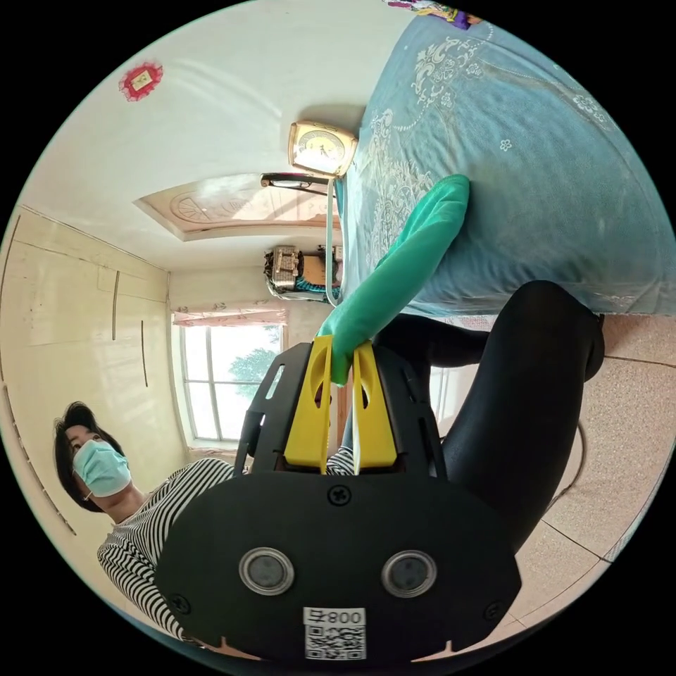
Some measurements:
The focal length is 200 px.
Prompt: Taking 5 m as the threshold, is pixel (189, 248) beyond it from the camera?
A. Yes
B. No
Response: B

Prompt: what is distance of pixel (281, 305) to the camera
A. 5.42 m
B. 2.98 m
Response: B

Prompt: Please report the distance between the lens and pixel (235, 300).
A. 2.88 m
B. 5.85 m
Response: A

